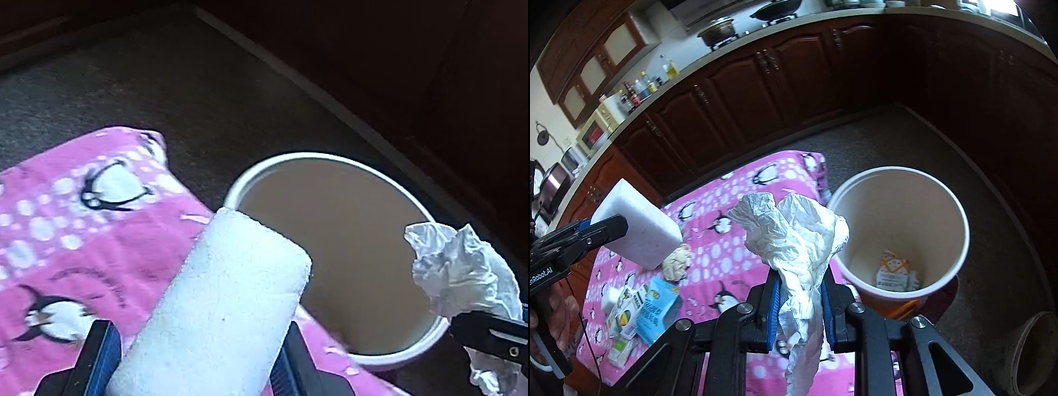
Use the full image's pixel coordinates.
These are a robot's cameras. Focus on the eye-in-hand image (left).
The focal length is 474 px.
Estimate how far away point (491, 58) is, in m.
0.834
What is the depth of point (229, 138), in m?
1.218
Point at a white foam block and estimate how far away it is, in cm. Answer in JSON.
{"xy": [212, 336], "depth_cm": 10.1}
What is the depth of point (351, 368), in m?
0.292
